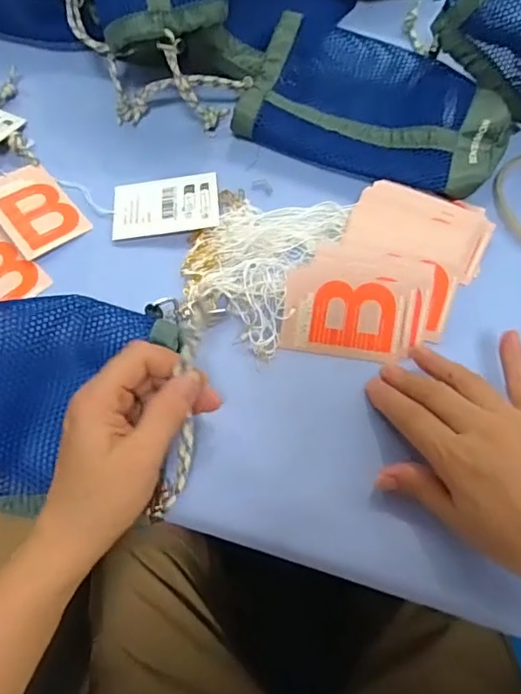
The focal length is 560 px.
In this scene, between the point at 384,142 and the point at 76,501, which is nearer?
the point at 76,501

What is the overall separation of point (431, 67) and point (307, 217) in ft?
0.631

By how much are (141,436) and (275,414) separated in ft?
0.334

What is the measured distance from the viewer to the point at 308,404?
0.362m

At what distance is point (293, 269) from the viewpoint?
38.4cm

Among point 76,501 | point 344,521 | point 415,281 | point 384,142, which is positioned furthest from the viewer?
point 384,142

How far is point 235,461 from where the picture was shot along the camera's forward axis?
13.72 inches

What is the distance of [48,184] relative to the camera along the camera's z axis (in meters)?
0.423

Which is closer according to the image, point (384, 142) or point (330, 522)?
point (330, 522)

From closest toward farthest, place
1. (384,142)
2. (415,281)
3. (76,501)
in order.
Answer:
(76,501), (415,281), (384,142)

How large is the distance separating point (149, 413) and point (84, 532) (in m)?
0.066

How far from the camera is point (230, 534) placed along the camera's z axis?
1.107 ft

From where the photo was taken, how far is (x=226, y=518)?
339 millimetres

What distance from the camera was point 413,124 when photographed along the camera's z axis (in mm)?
440

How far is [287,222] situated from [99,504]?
0.777ft

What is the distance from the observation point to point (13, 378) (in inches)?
13.18

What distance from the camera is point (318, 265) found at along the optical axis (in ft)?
1.258

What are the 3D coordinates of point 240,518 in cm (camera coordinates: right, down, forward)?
(-1.3, 10.3, 34.0)

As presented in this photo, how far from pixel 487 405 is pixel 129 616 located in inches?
14.17

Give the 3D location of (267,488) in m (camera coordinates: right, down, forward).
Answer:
(0.004, 0.086, 0.345)

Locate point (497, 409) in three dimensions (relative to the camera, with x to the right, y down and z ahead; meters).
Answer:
(0.131, 0.034, 0.315)

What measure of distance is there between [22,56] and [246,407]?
0.389 meters
